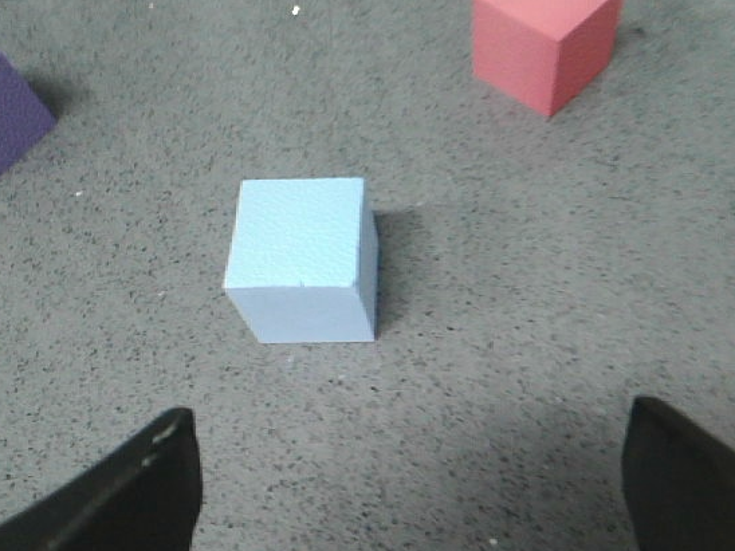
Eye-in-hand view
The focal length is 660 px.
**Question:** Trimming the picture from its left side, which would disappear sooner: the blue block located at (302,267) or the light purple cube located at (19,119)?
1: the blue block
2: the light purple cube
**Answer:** 2

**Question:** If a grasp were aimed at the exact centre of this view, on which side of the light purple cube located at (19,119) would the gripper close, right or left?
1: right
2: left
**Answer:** 1

